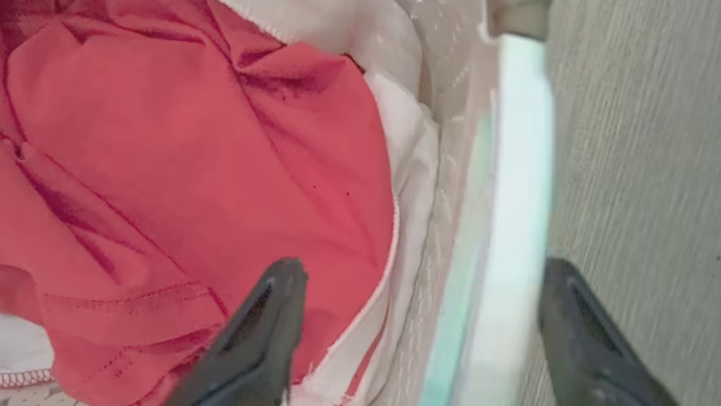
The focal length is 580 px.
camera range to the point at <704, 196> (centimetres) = 24.6
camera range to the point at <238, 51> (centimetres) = 19.8
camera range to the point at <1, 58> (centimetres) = 21.0
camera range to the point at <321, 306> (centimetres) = 19.3
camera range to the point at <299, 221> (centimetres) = 19.2
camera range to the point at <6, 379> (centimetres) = 22.4
